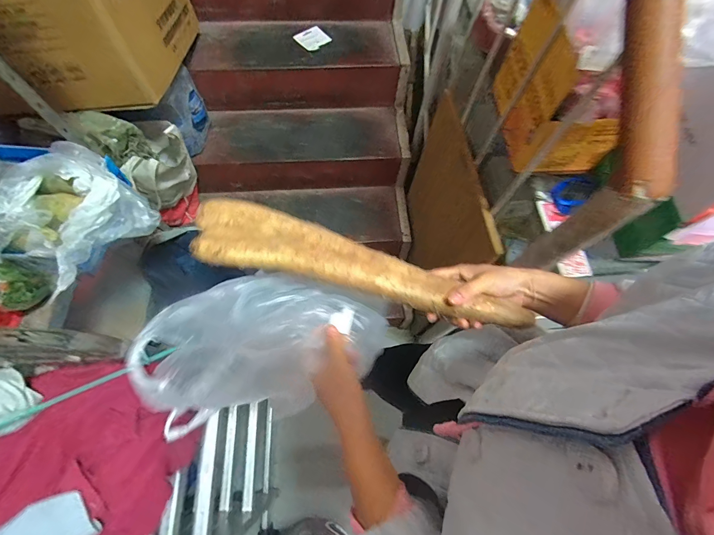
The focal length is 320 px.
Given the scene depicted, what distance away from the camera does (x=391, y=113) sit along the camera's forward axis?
112.0 cm

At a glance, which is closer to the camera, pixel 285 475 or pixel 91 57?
pixel 91 57

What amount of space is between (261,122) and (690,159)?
3.532 feet

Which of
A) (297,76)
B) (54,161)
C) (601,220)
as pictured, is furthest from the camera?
(297,76)

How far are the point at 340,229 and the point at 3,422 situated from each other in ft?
3.26

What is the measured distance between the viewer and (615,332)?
0.22 metres

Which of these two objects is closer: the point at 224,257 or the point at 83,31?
the point at 224,257

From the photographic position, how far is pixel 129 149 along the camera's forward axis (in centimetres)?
83.4

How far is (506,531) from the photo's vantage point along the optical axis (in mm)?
190

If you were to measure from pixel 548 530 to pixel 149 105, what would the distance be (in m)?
1.02

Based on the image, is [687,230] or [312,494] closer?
[687,230]

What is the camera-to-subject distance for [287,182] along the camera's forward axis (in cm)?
119.9

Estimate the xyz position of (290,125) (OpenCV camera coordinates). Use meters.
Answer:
(-0.235, -0.500, 1.131)

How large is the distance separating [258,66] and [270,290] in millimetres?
944

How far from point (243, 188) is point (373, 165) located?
483mm

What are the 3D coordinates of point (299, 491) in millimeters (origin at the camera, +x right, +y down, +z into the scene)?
(-196, 766, 1099)

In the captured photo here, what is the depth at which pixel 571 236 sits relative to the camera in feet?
1.44

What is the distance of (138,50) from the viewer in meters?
0.73

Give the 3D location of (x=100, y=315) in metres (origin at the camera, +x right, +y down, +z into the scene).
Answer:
(-0.761, 0.143, 0.957)

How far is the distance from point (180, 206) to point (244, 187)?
0.751 feet

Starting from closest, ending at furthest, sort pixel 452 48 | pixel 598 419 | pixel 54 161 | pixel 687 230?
1. pixel 598 419
2. pixel 687 230
3. pixel 54 161
4. pixel 452 48

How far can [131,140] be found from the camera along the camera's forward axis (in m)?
0.82

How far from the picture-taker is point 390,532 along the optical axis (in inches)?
10.41
